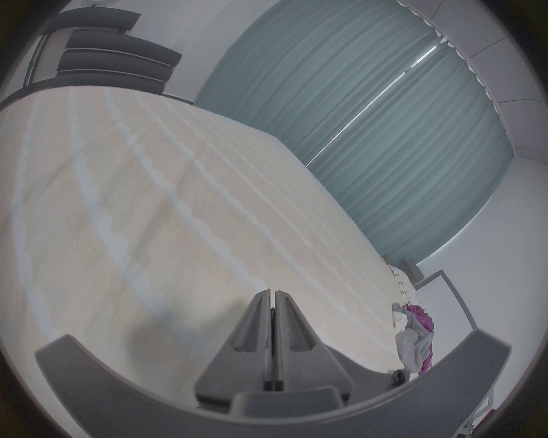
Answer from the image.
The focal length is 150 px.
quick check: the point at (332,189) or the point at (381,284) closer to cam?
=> The point at (381,284)
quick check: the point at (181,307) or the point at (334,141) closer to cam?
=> The point at (181,307)
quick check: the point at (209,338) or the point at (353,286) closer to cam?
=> The point at (209,338)
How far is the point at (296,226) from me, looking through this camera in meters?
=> 0.306 m
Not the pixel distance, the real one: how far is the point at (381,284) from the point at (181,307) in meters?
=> 0.767 m
